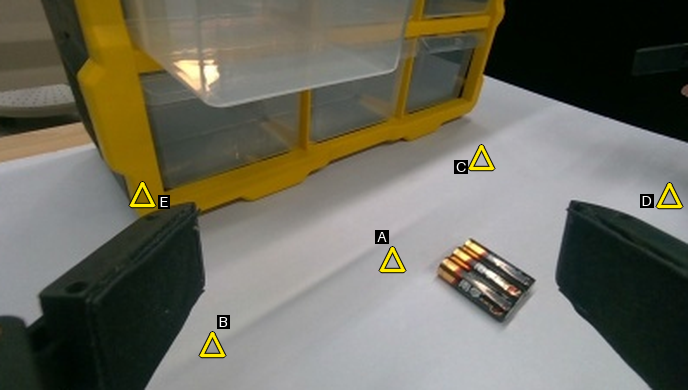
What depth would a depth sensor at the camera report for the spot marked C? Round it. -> 39 cm
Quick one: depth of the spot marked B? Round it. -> 20 cm
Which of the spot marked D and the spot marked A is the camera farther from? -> The spot marked D
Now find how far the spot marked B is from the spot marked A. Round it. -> 12 cm
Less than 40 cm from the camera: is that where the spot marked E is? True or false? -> True
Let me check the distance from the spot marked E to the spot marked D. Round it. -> 46 cm
